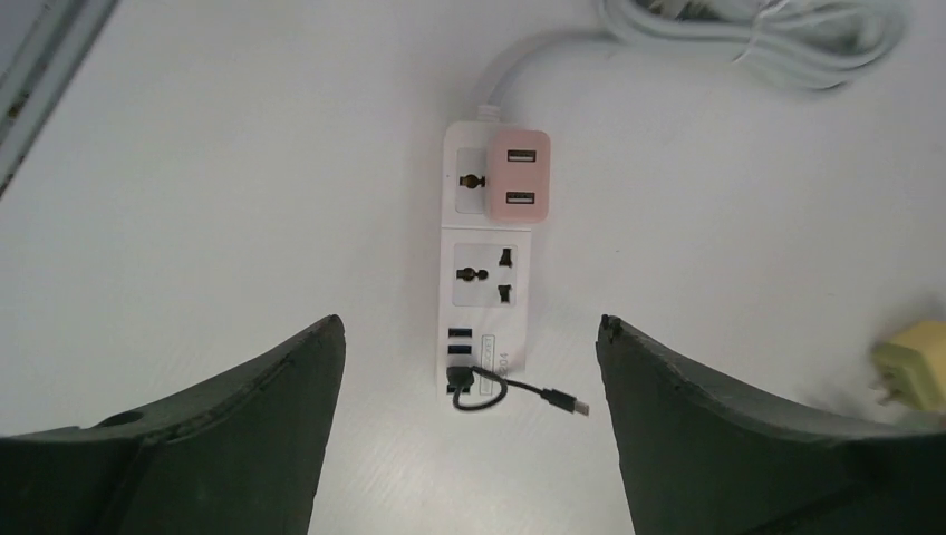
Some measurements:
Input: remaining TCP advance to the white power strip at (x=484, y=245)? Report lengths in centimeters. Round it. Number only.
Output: 9
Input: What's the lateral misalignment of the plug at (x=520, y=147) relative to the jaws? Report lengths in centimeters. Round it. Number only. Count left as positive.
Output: -2
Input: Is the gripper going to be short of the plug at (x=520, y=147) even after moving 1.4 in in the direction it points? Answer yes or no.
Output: Yes.
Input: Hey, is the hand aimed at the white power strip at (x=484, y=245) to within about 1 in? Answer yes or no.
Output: No.
